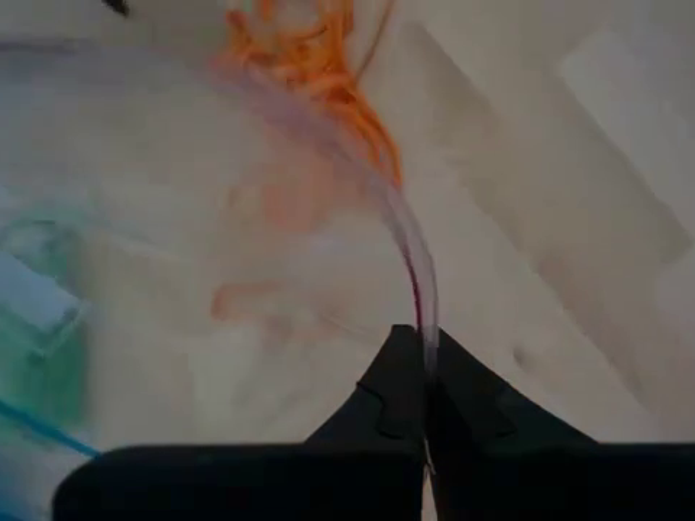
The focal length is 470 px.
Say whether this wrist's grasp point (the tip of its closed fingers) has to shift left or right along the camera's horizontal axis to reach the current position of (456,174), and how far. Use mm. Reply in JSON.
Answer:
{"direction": "right", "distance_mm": 47}

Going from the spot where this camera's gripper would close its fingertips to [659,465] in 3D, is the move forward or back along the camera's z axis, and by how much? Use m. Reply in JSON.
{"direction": "back", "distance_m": 0.074}

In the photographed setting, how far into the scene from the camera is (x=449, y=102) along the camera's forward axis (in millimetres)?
279

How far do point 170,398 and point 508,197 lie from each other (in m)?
0.236

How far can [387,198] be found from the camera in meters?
0.280

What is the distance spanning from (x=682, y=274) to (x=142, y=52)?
354 mm

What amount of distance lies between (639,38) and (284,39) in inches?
8.44

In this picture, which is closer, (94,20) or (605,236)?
(605,236)

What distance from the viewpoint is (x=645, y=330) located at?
0.854 feet

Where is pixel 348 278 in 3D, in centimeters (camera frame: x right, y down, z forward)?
(0.1, 1.1, 28.0)

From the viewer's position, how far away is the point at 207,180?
0.292 meters

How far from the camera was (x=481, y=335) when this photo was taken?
0.270m

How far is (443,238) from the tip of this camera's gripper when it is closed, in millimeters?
175

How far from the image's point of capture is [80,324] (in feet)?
0.970

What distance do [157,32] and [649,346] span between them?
0.354 m

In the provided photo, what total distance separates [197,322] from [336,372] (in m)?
0.089

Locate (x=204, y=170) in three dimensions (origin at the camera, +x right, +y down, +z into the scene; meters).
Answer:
(-0.086, -0.055, 0.293)

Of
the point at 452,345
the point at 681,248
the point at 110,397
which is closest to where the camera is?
the point at 452,345

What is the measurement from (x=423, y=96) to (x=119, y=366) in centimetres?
24.6

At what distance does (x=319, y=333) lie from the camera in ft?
0.921

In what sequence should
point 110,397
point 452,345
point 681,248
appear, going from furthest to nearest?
point 110,397 > point 681,248 > point 452,345

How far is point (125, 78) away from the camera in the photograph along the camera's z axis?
301mm

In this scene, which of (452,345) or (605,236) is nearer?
(452,345)

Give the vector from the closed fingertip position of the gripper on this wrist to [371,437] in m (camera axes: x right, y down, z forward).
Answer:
(-0.015, 0.002, -0.049)

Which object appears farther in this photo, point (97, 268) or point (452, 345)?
point (97, 268)

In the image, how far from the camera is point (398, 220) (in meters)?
0.279

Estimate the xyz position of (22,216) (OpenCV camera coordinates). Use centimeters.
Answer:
(-20.0, -2.7, 30.3)
